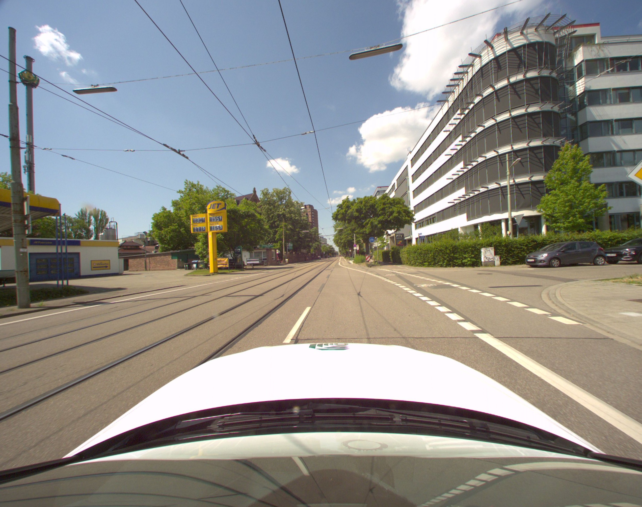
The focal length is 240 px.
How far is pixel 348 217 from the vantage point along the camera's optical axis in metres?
31.0

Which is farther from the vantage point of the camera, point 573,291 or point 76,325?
point 573,291

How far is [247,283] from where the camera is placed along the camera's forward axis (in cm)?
1521

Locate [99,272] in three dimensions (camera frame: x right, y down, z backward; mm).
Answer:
(-28048, 2502, -29879)

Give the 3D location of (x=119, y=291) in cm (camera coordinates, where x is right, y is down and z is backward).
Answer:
(-1250, 234, -1456)

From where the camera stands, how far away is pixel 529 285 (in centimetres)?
888

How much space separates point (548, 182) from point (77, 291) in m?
32.9

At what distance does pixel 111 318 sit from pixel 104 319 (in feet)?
0.48

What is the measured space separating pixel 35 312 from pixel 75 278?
2608cm

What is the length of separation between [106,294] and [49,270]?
22.2 metres

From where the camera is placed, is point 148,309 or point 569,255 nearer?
point 148,309

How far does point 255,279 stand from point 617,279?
18881mm

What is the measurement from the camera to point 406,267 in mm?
22145

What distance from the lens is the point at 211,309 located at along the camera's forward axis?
24.3 feet

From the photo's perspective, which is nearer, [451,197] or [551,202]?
[551,202]

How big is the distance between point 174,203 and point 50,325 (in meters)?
50.2

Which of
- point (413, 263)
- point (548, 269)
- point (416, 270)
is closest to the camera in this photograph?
point (548, 269)

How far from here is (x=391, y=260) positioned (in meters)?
33.3

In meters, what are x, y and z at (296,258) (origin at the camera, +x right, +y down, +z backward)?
(-8.44, 1.86, -70.87)

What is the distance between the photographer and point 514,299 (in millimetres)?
6669

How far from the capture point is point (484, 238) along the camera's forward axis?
58.6 ft

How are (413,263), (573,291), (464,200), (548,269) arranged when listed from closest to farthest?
(573,291), (548,269), (413,263), (464,200)

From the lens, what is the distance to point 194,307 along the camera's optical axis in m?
8.25
